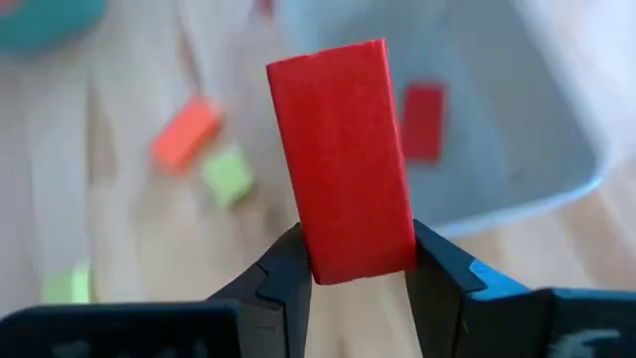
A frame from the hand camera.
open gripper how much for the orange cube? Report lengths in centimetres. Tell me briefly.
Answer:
Something like 3.2cm.
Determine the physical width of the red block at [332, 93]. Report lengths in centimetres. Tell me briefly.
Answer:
It measures about 2.8cm.
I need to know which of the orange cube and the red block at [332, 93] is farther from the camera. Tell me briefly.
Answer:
The orange cube is further away.
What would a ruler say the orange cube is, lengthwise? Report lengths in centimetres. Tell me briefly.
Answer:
6.5cm end to end.
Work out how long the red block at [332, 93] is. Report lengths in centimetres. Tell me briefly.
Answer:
Around 5.8cm, longest side.
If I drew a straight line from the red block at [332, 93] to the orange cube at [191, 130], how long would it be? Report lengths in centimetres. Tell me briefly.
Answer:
approx 21.9cm
